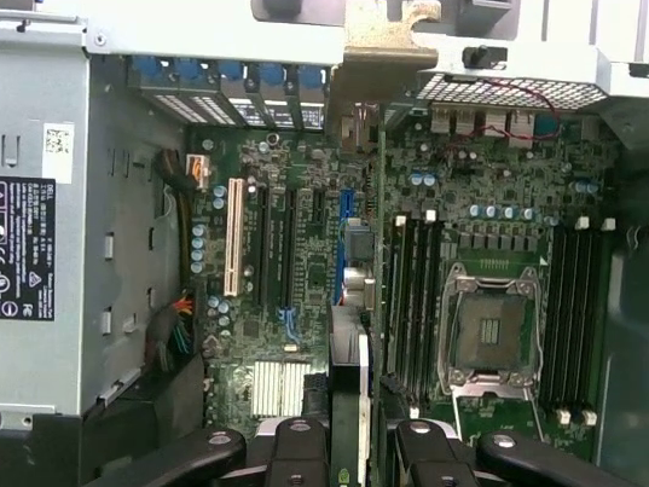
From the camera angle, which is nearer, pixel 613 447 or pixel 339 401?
pixel 339 401

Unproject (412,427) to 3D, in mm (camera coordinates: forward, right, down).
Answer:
(109, 20, 42)

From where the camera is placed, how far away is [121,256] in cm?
25.7

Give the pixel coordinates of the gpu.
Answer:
[347,477]

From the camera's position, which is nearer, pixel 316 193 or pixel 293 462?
pixel 293 462

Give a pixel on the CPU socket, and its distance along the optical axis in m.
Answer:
(487,328), 0.364 m

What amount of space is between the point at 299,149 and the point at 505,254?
0.18m

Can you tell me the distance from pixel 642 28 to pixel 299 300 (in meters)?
0.35

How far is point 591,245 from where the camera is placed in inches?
14.14

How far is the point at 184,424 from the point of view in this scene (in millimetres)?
304

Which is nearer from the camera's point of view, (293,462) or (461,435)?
(293,462)

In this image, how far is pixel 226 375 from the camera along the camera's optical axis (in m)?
0.36

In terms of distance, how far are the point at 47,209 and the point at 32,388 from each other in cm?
8.3

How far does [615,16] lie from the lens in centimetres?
37.1

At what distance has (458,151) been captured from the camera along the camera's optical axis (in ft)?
1.16

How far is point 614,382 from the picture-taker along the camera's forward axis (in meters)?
0.35

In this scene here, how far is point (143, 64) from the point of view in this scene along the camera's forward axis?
0.764 feet

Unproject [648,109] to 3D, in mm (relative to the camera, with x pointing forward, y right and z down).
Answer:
(258, 179, -74)

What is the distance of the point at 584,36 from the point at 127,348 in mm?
403
